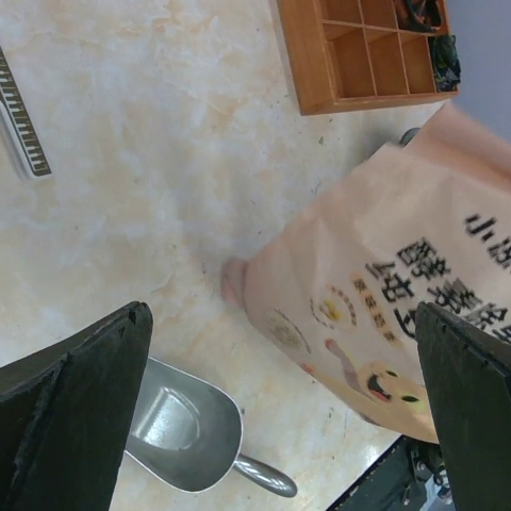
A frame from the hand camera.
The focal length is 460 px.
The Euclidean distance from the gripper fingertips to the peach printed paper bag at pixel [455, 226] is 4.6in.
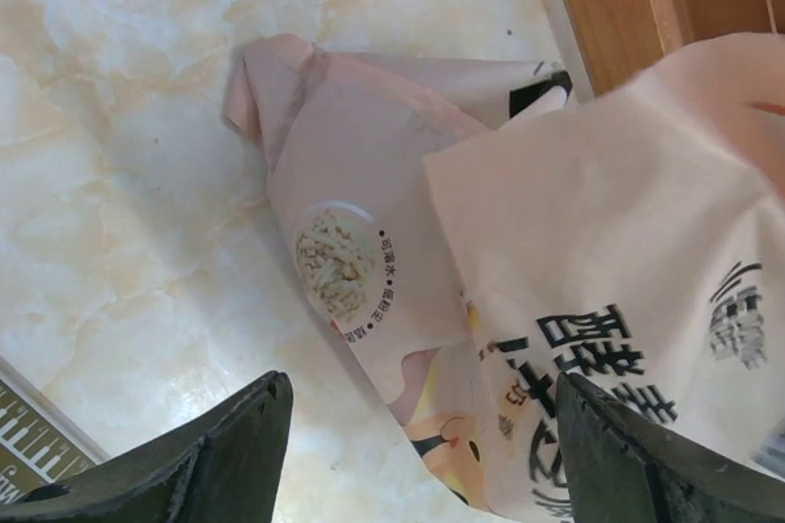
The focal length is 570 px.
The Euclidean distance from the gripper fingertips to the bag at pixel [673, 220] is 3.0in.
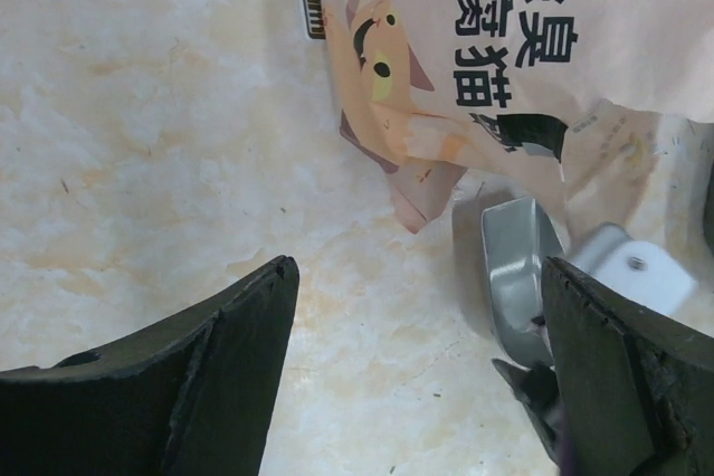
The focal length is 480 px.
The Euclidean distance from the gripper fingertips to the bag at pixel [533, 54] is 4.1in.
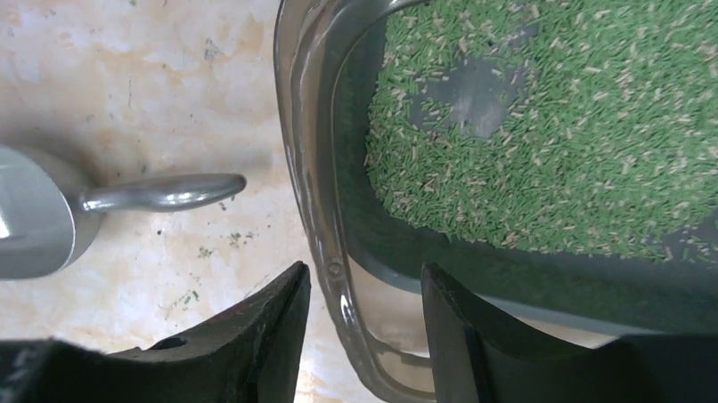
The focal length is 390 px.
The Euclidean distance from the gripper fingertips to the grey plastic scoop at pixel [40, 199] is 9.4in.
